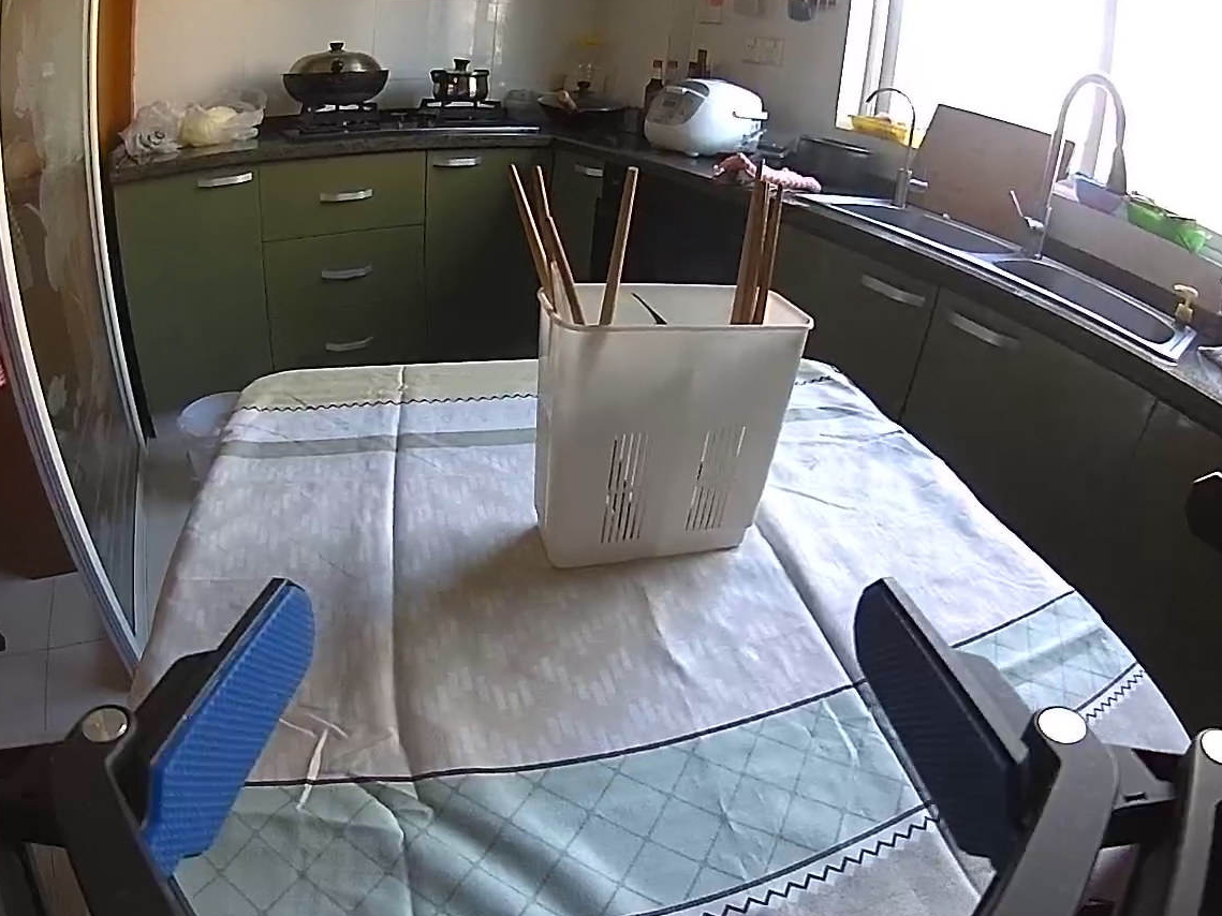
Please compare the clothed table @ 480,667 and the sink counter @ 1070,281 and say which is nearer to the camera. Reply in plain English.
That's the clothed table.
What is the distance between the camera and the white slotted utensil holder @ 668,432, in m? Reply in plain English.
Roughly 0.349 m from the viewpoint.
Find the true width of the white slotted utensil holder @ 668,432. (Unit: m) Reply in plain English.
My estimate is 0.137 m.
How far is the sink counter @ 1070,281 away from the white slotted utensil holder @ 668,432, in m? Reply in plain English.
Estimated: 1.174 m.
